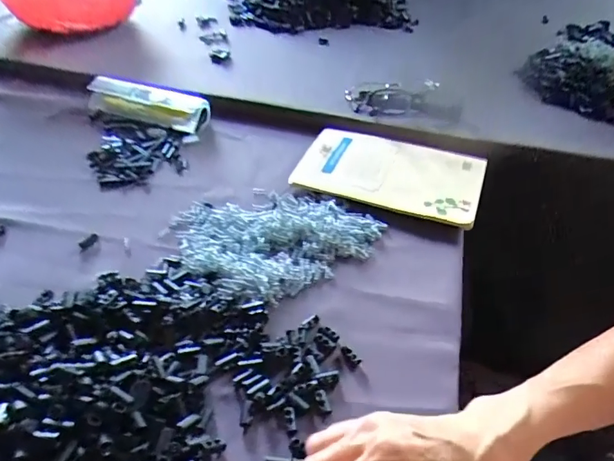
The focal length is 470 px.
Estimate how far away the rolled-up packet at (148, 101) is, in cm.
60.8
